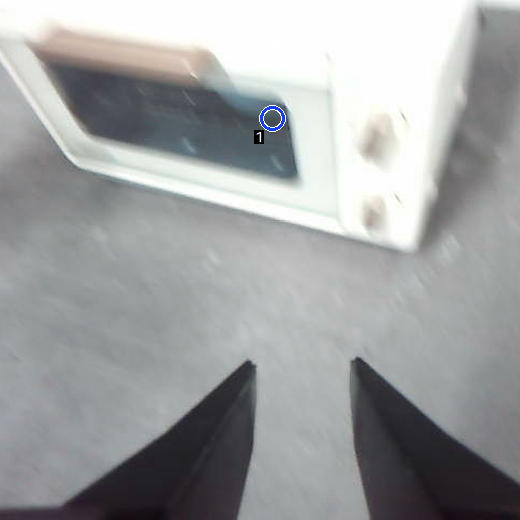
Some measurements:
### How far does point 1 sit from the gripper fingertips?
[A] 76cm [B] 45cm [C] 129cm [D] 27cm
D

